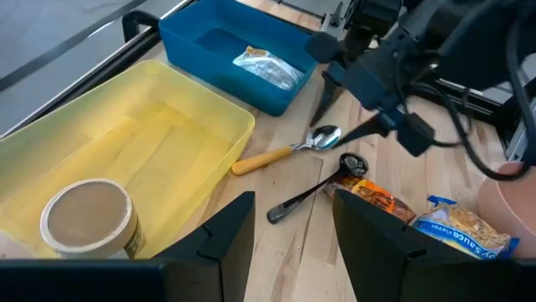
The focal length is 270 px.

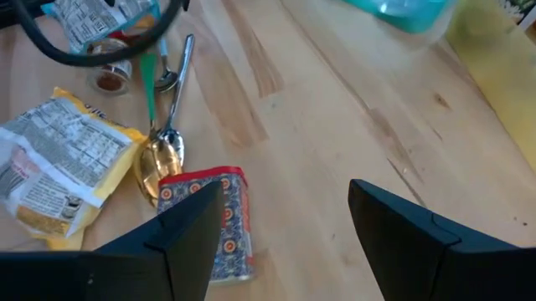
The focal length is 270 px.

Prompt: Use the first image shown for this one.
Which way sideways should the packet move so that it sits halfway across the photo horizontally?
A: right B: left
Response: B

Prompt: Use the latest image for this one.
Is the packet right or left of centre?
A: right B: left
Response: B

